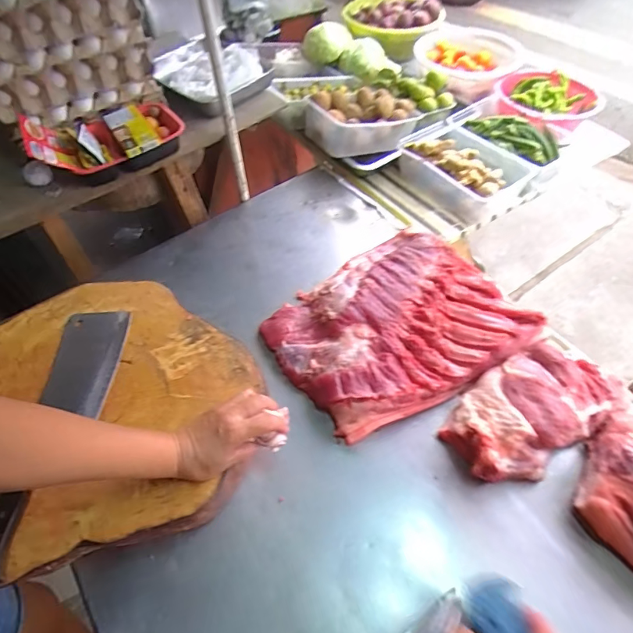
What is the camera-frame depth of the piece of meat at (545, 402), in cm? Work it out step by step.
Edge pixels: (470, 473), (599, 367)
Real size across the line of sight ≈ 23.5 cm
Size in pixels = √((599 − 470)² + (473 − 367)²) = 167 px
Focal length ≈ 440 px
Distance = focal length × real size ÷ size in pixels = 440 × 23.5 ÷ 167 = 61.9 cm
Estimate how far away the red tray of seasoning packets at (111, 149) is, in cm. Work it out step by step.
Edge pixels: (23, 148), (184, 130)
Real size across the line of sight ≈ 29.6 cm
Size in pixels = √((184 − 23)² + (148 − 130)²) = 162 px
Distance = focal length × real size ÷ size in pixels = 440 × 29.6 ÷ 162 = 80.4 cm
